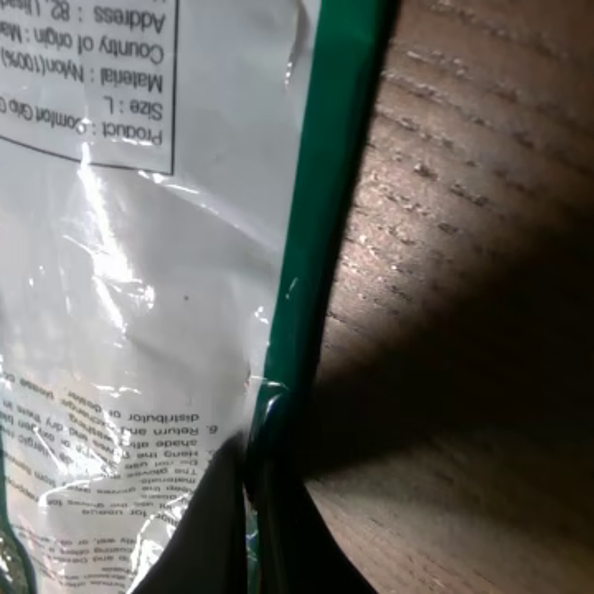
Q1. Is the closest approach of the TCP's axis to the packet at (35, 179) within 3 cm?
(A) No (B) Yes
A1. A

